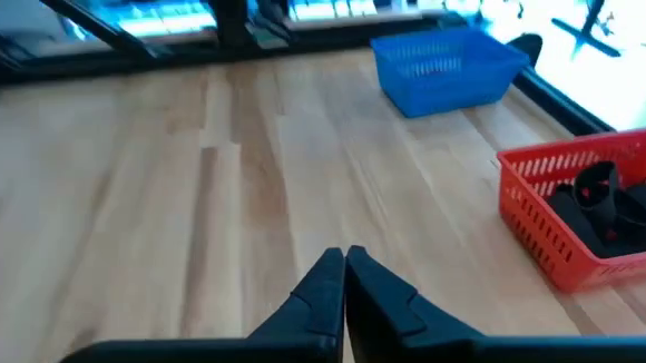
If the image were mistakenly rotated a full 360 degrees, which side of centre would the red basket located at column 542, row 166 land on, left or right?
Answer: Right.
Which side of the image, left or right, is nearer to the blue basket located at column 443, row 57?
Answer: Right.
